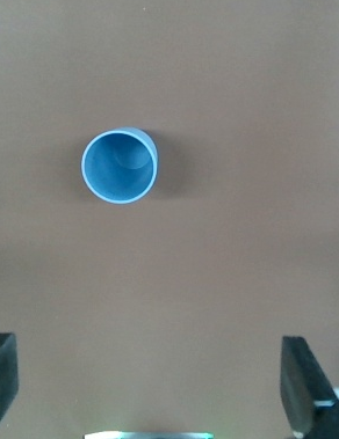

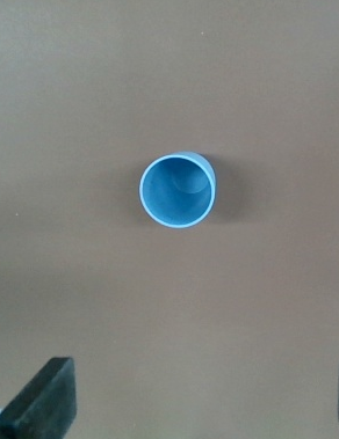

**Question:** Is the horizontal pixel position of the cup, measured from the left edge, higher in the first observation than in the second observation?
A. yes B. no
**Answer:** B

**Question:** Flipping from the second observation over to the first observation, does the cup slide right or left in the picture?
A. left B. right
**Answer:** A

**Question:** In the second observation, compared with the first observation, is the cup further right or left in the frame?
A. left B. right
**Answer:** B

